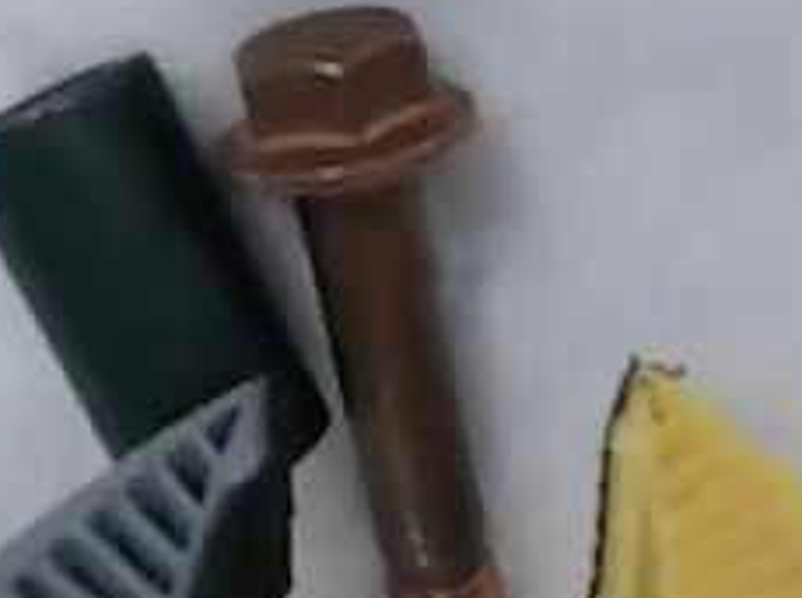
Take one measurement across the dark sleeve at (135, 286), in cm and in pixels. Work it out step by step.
Actual size ≈ 1.8 cm
Opposite edges: (42, 333), (243, 233)
Size in the image = √((243 - 42)² + (333 - 233)²) = 225 px
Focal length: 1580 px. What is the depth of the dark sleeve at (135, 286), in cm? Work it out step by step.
Distance from the camera = focal length · actual size / size in the image = 1580 · 1.8 / 225 = 12.6 cm
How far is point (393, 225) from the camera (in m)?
0.13
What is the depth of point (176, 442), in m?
0.12
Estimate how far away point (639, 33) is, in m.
0.13
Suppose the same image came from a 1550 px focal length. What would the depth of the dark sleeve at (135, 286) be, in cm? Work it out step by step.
Distance from the camera = focal length · actual size / size in the image = 1550 · 1.8 / 225 = 12.4 cm
